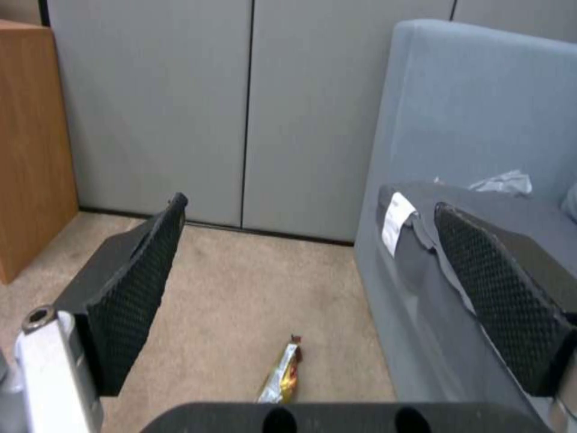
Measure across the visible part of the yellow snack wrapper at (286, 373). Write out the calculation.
Real size ≈ 5.2 cm
Opposite edges: (273, 367), (297, 378)
Apparent size = √((297 − 273)² + (378 − 367)²) = 26 px
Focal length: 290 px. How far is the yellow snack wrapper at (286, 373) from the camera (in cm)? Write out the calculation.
Depth = focal length × real size ÷ apparent size = 290 × 5.2 ÷ 26 = 58.0 cm
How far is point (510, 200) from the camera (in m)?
0.680
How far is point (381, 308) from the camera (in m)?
0.720
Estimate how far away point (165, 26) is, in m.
0.814
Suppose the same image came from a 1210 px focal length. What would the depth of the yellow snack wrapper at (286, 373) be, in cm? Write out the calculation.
Depth = focal length × real size ÷ apparent size = 1210 × 5.2 ÷ 26 = 242.0 cm
